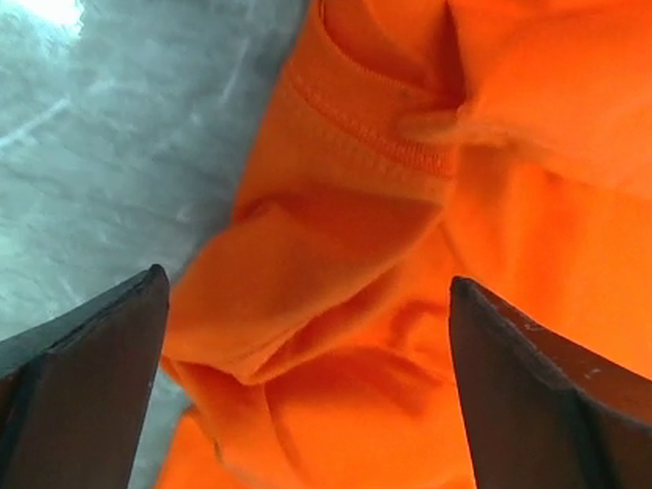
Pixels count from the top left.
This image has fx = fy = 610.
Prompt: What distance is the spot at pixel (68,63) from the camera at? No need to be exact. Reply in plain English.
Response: I'd estimate 162 mm.

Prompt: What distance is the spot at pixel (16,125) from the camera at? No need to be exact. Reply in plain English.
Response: I'd estimate 169 mm.

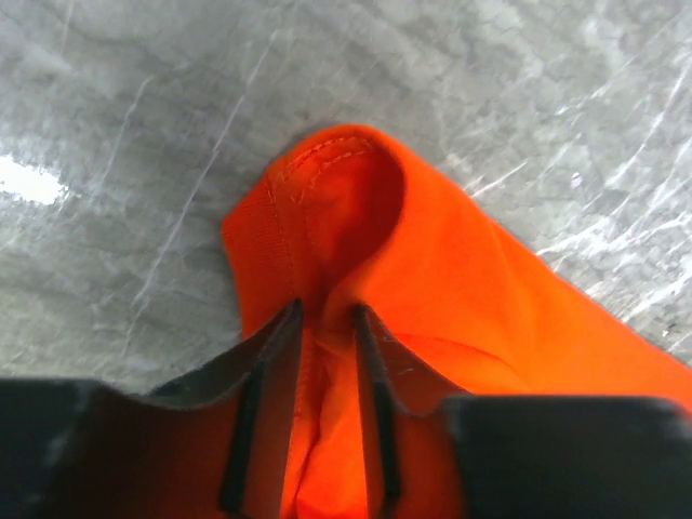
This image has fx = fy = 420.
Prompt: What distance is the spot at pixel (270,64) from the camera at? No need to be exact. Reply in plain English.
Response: I'd estimate 116 mm.

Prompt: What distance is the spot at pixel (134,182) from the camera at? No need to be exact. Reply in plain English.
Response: I'd estimate 115 mm.

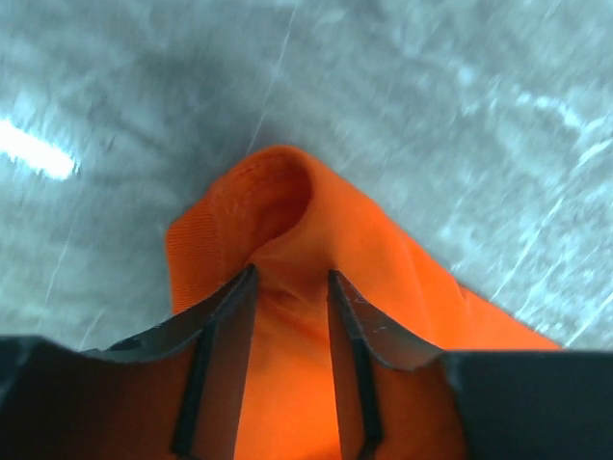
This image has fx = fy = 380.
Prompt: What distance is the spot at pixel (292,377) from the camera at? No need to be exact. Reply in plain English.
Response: I'd estimate 185 mm.

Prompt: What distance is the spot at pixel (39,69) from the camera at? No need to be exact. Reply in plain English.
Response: I'd estimate 100 mm.

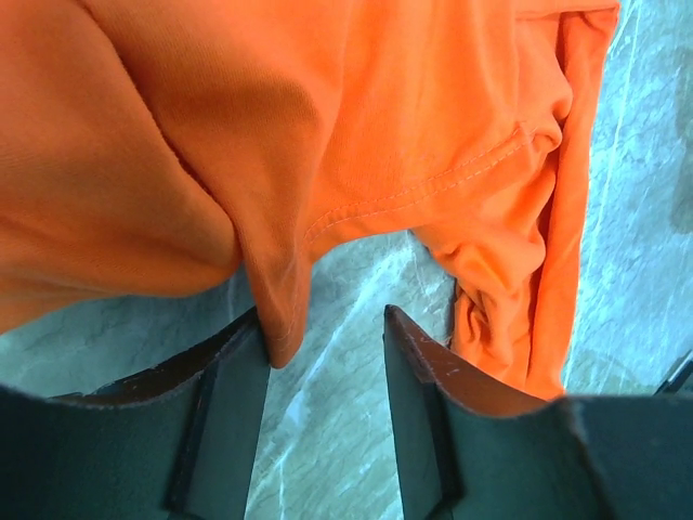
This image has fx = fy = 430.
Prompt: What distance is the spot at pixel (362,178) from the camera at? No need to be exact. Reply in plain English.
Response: I'd estimate 157 mm.

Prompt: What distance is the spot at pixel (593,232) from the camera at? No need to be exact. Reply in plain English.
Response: I'd estimate 321 mm.

